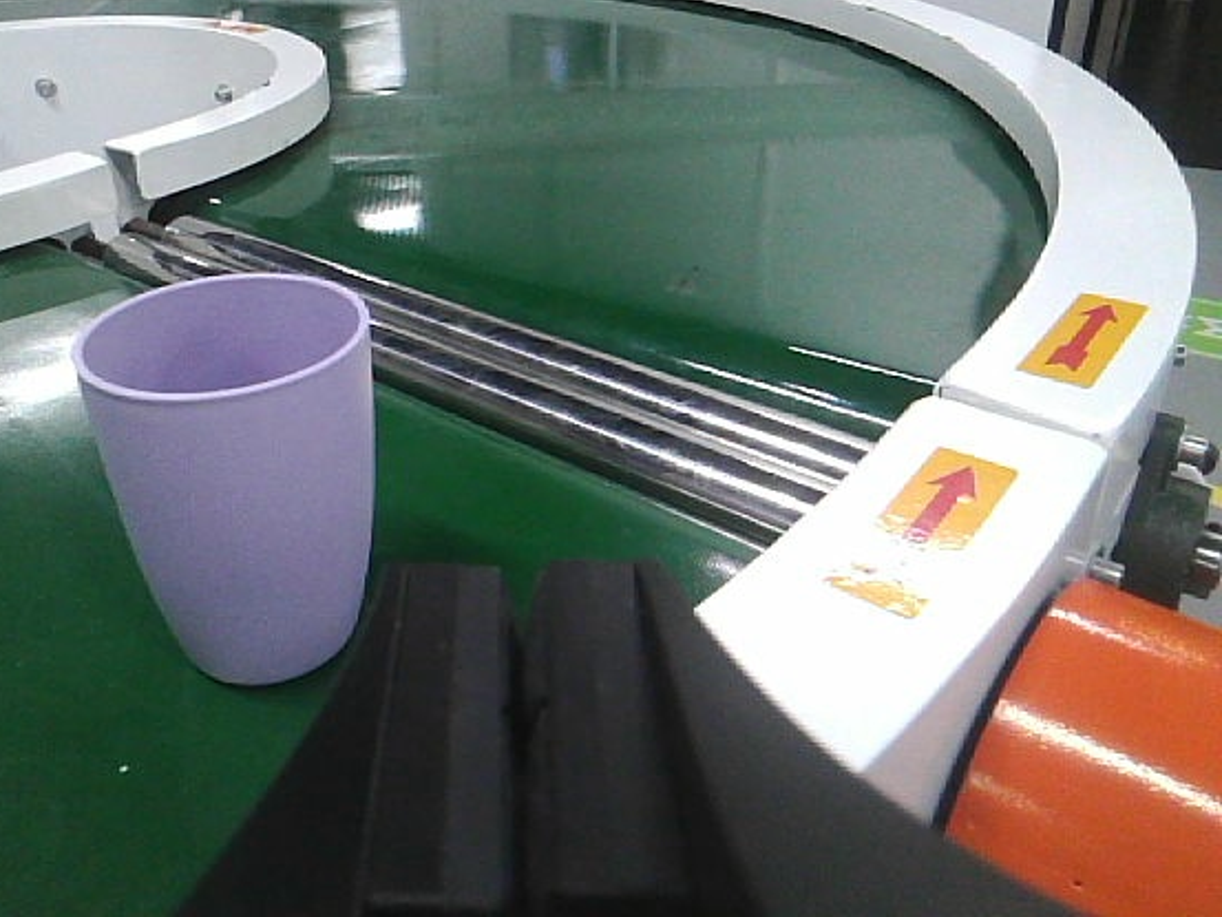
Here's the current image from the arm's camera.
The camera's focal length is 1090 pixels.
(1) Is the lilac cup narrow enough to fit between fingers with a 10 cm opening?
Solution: yes
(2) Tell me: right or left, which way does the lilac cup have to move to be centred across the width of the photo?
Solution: right
